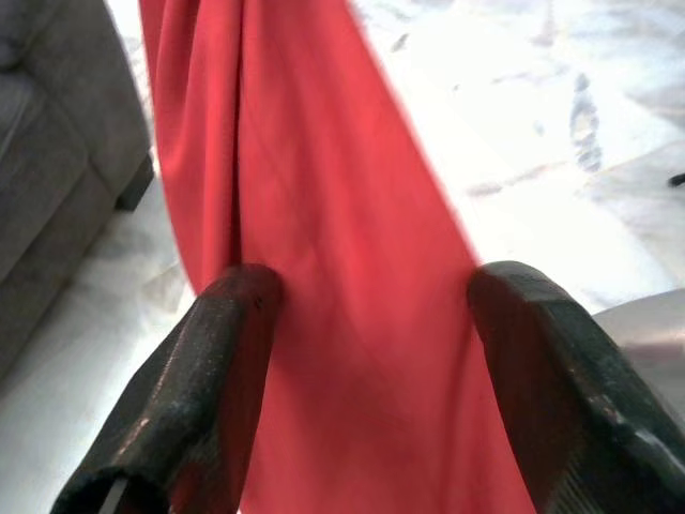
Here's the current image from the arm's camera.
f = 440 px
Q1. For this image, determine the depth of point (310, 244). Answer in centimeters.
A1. That's 9.9 cm.

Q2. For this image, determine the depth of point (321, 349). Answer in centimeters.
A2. That's 10.3 cm.

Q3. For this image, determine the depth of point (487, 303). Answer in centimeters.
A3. That's 8.8 cm.

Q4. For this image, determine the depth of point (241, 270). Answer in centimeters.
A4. That's 8.9 cm.

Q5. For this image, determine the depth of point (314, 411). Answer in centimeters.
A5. That's 10.7 cm.

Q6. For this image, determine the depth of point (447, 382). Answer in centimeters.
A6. That's 9.8 cm.

